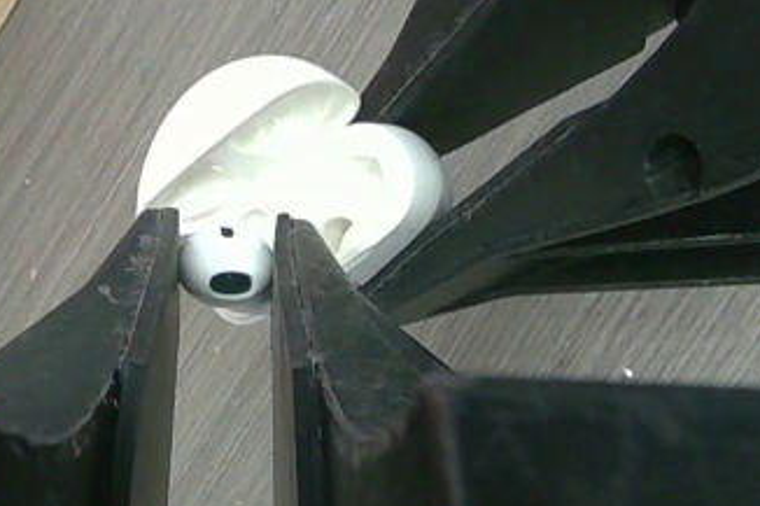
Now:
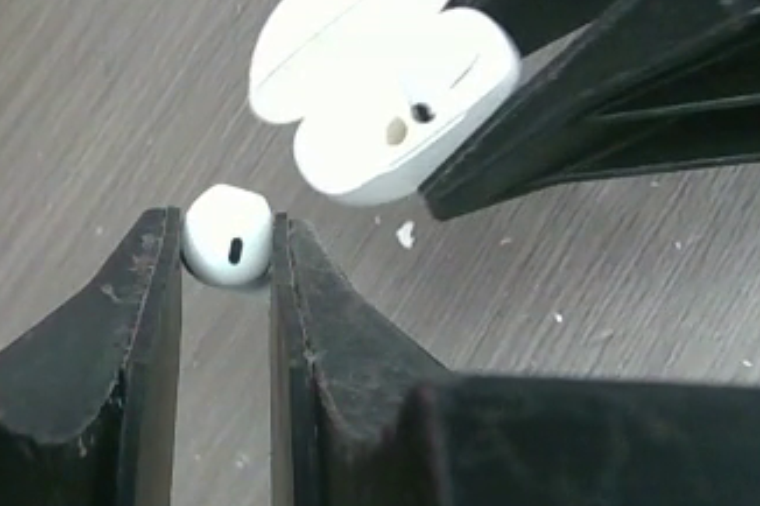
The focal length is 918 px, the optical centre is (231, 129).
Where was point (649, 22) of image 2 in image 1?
moved
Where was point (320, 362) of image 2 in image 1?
on the gripper
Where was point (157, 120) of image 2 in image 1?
hidden
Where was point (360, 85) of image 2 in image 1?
hidden
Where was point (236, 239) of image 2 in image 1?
moved
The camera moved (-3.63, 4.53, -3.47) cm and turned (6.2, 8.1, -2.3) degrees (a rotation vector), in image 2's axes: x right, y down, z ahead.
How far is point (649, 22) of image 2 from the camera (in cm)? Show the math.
Match in image 1: it moved, so can't triangulate
Depth by eye ≈ 16.0 cm
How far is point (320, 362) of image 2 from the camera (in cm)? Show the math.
Match in image 1: it moves with the camera, so can't triangulate
Depth by eye ≈ 8.6 cm
